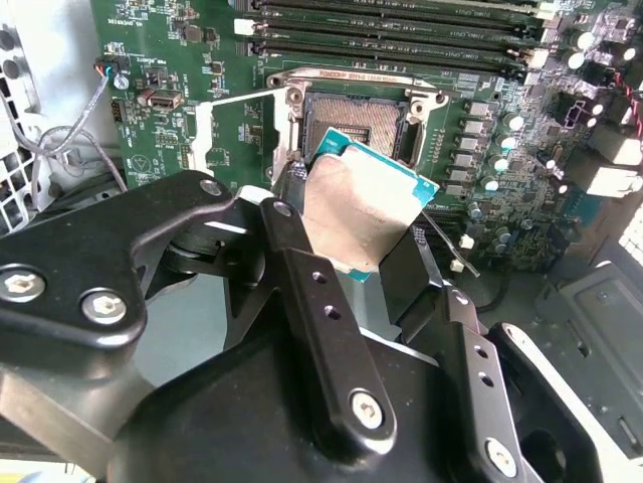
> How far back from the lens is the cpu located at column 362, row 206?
149 millimeters
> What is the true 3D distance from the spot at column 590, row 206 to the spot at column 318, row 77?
190 millimeters
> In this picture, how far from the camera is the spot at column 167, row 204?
92 millimeters
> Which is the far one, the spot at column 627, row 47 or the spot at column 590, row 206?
the spot at column 590, row 206
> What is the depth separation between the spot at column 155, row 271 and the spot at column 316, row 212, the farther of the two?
50 millimeters
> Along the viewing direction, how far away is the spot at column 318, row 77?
219 millimeters
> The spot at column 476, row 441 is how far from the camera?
69 millimeters
